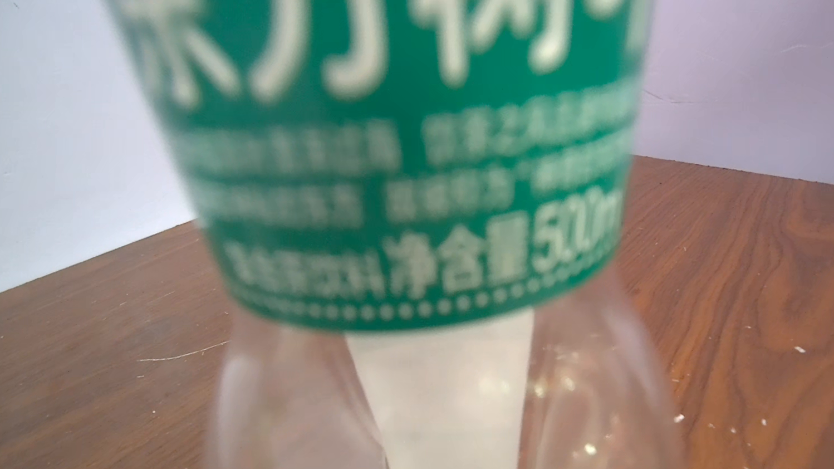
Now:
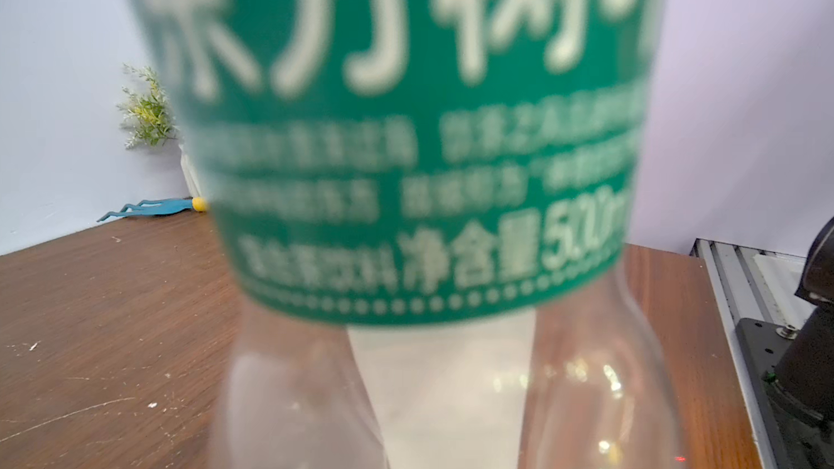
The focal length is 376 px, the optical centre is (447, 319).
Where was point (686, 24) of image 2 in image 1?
out of view
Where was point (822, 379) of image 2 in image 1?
moved
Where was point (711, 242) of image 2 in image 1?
out of view
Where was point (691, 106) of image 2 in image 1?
out of view
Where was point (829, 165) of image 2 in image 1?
out of view
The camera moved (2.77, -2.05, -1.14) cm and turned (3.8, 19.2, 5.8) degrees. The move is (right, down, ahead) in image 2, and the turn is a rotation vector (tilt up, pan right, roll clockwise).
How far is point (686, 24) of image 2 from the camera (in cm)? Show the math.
Match in image 1: out of view, so can't triangulate
Estimated depth ≈ 40.7 cm
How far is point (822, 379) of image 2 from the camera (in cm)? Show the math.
Match in image 1: it moved, so can't triangulate
Estimated depth ≈ 23.7 cm
